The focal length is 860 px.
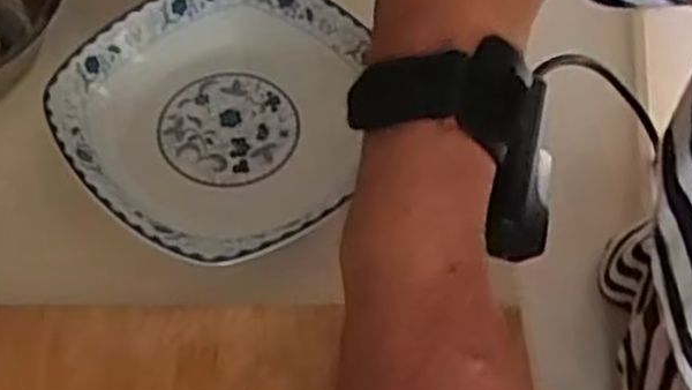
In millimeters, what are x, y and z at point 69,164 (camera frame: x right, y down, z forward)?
(-152, -17, 461)

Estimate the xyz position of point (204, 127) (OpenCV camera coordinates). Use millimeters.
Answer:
(-85, -41, 509)

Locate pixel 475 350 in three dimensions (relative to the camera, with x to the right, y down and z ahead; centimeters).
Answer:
(3.9, 4.7, 26.5)

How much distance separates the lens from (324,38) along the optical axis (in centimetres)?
53.2

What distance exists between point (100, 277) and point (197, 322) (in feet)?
0.350

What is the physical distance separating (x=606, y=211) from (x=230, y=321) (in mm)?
286

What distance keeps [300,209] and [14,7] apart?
0.249m

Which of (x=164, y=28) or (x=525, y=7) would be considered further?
(x=164, y=28)

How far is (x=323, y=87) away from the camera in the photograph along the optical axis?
0.528 m

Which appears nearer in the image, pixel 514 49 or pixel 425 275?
pixel 425 275

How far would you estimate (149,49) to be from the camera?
526mm

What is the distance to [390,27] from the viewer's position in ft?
1.000

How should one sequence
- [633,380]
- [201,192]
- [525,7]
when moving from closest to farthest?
[525,7], [633,380], [201,192]

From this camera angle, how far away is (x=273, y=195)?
0.489m

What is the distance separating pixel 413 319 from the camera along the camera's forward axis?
269mm

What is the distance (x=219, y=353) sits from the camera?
0.411m

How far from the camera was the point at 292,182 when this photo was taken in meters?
0.492

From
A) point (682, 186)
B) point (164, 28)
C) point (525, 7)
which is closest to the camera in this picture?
point (682, 186)

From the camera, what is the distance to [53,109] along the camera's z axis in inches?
18.68

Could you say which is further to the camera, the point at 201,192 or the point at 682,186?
the point at 201,192

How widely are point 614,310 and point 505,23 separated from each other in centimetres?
22.3

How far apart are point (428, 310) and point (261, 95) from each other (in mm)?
283
